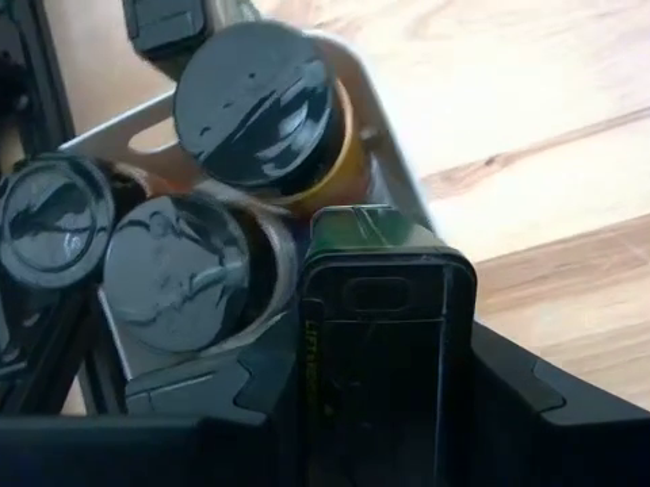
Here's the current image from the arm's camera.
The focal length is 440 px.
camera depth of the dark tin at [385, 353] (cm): 7
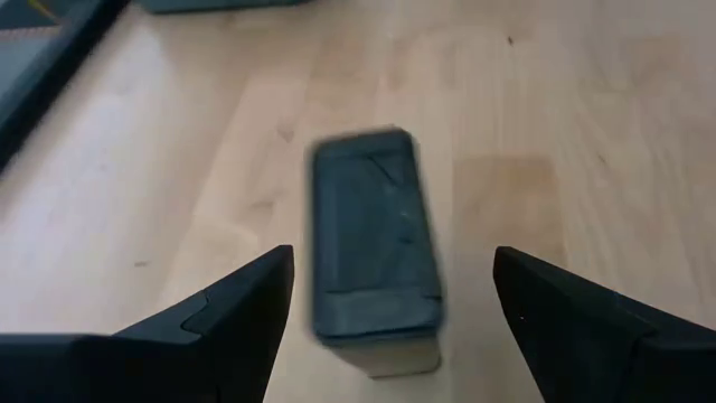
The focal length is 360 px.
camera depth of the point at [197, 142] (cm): 23
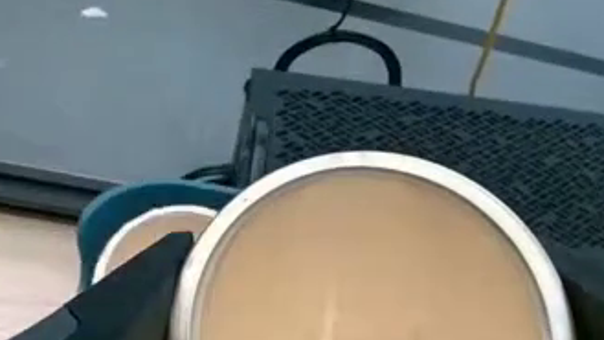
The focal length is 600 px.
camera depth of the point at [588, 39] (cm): 181
